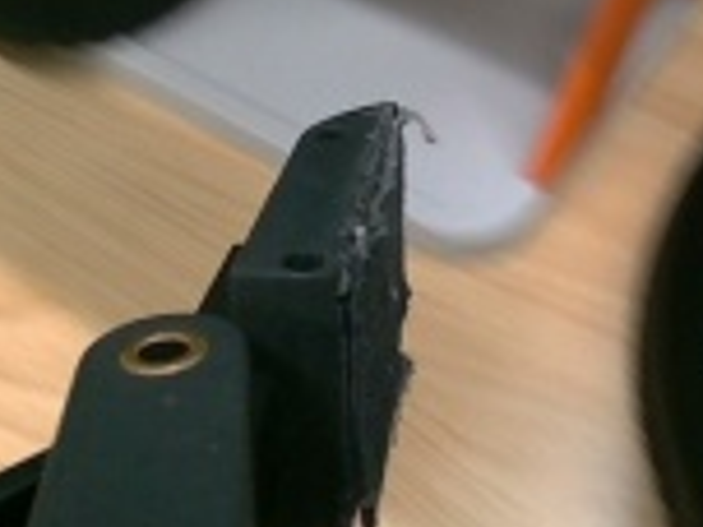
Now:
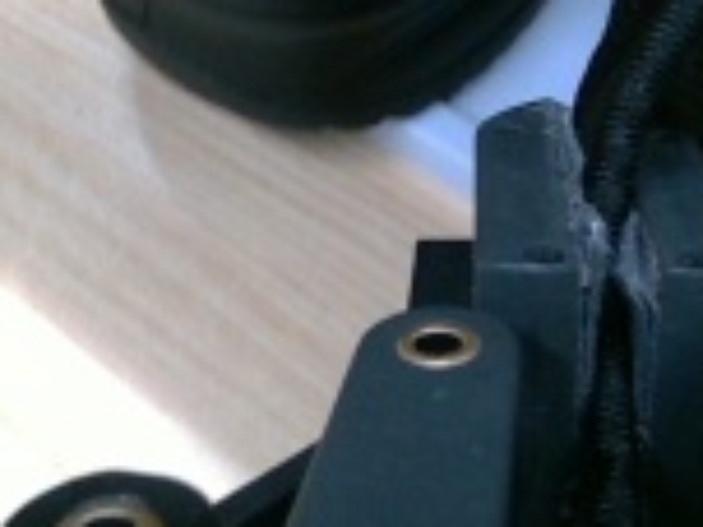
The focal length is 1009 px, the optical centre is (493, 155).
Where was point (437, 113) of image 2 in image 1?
[124, 43]
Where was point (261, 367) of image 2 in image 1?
[1, 191]
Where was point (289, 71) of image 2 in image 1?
[21, 5]
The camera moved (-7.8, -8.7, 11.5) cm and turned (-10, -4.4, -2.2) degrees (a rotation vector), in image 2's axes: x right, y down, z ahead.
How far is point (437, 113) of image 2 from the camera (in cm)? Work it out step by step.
Same point in image 1: (124, 43)
Lens distortion: small
Without the rotation = (124, 43) rotated by (10, 4.4, 2.2) degrees = (206, -149)
Parallax in y = -149 - 113 = -262 px
Pixels from centre = -149 - 155 = -304 px
Depth = (focal length * move down - pixels from centre * move ahead) / parallax = (1009 * (-8.7) - (-304) * 11.5) / (-262) = (-8778.3 - (-3496)) / (-262) = -5282.3 / (-262) = 20.2 cm
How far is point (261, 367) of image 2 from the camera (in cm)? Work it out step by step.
Same point in image 1: (1, 191)
Lens distortion: small
Without the rotation = (1, 191) rotated by (10, 4.4, 2.2) degrees = (92, -1)
Parallax in y = -1 - 367 = -368 px
Pixels from centre = -1 - 155 = -156 px
Depth = (focal length * move down - pixels from centre * move ahead) / parallax = (1009 * (-8.7) - (-156) * 11.5) / (-368) = (-8778.3 - (-1794)) / (-368) = -6984.3 / (-368) = 19.0 cm
